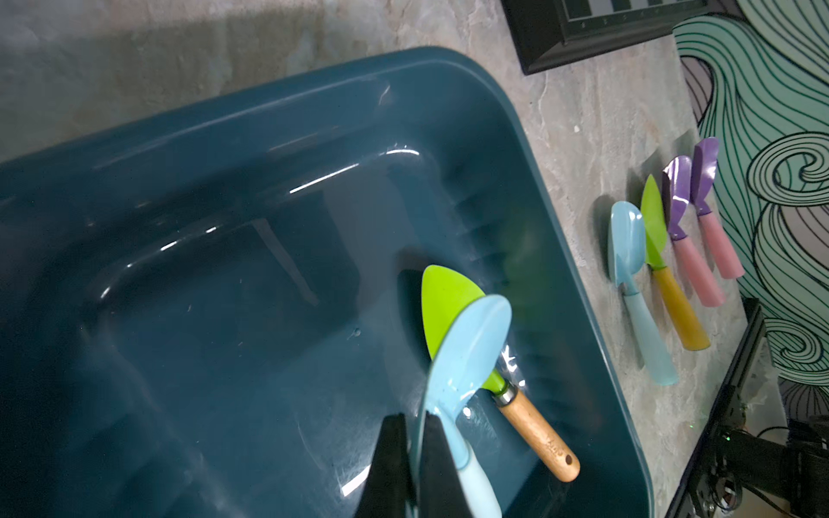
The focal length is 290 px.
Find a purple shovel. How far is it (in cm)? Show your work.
Location: (678, 171)
Endpoints: (670, 161), (707, 306)
Size in pixels = √((707 - 670)² + (306 - 161)²) = 150 px
Real size ≈ 20.1 cm
Depth = focal length · real size / size in pixels = 290 · 20.1 / 150 = 38.9 cm
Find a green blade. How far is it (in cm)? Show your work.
Location: (652, 200)
Endpoints: (649, 176), (658, 269)
Size in pixels = √((658 - 649)² + (269 - 176)²) = 93 px
Real size ≈ 10.9 cm
Depth = focal length · real size / size in pixels = 290 · 10.9 / 93 = 34.0 cm
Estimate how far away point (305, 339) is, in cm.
16.8
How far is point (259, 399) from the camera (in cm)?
15.6
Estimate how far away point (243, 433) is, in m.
0.15
